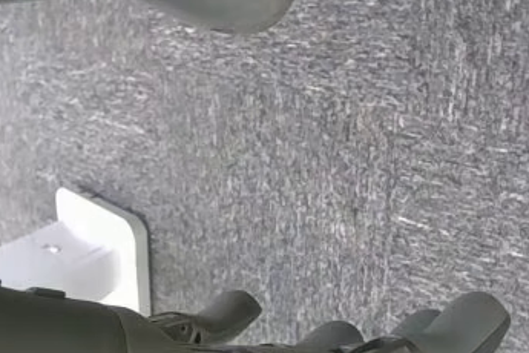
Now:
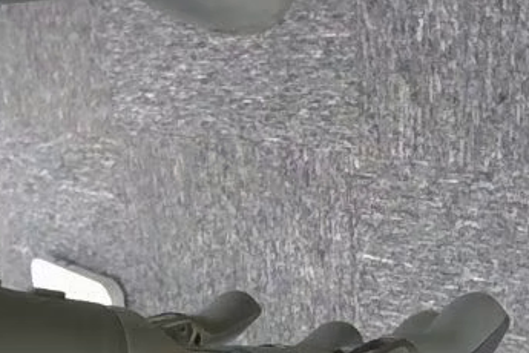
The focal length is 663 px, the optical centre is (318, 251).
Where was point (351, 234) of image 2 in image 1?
[388, 194]
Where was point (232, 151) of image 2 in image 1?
[271, 96]
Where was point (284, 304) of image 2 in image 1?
[310, 259]
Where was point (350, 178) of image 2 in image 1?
[392, 137]
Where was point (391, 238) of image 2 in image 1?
[430, 203]
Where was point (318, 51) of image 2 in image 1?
out of view
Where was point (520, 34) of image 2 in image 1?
out of view
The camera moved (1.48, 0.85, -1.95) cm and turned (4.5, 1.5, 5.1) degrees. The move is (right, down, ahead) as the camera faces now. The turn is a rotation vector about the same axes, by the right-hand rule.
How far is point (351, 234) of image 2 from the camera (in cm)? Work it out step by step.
Same point in image 1: (388, 194)
Lens distortion: small
Without the rotation = (388, 194) rotated by (-4.5, -1.5, -5.1) degrees = (367, 241)
Disparity in x = 367 − 351 = 16 px
Pixels from centre = 367 − 318 = 49 px
Depth = (focal length × move right − pixels from centre × move ahead) ÷ disparity = (663 × 1.48 − 49 × (-1.95)) ÷ 16 = (981.24 − (-95.55)) ÷ 16 = 1076.79 ÷ 16 = 67.3 cm
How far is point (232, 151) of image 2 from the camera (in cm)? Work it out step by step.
Same point in image 1: (271, 96)
Lens distortion: small
Without the rotation = (271, 96) rotated by (-4.5, -1.5, -5.1) degrees = (243, 155)
Disparity in x = 243 − 232 = 11 px
Pixels from centre = 243 − 318 = -75 px
Depth = (focal length × move right − pixels from centre × move ahead) ÷ disparity = (663 × 1.48 − (-75) × (-1.95)) ÷ 11 = (981.24 − 146.25) ÷ 11 = 834.99 ÷ 11 = 75.9 cm
